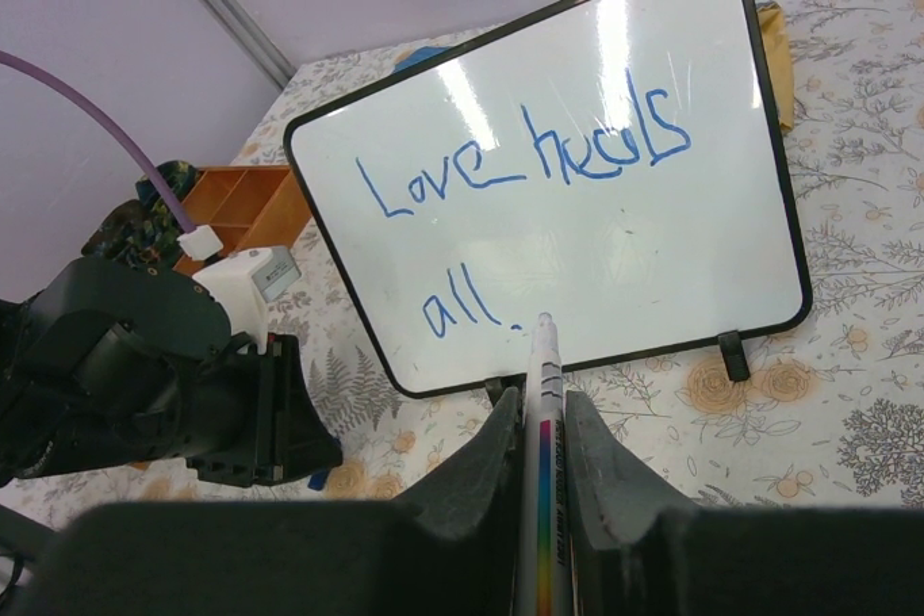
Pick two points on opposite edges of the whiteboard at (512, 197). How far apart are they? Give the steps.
True span: about 29.6 cm
Endpoints: (324, 234), (781, 146)
Span in the image = sqrt((781 - 324)^2 + (234 - 146)^2) = 465 px
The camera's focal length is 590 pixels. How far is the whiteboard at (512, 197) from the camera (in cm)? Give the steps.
Depth = focal length * true span / span in the image = 590 * 29.6 / 465 = 37.6 cm
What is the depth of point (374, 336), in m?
0.431
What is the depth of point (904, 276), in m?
0.369
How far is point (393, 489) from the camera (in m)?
0.431
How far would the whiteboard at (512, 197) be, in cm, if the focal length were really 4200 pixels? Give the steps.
Depth = focal length * true span / span in the image = 4200 * 29.6 / 465 = 267.4 cm
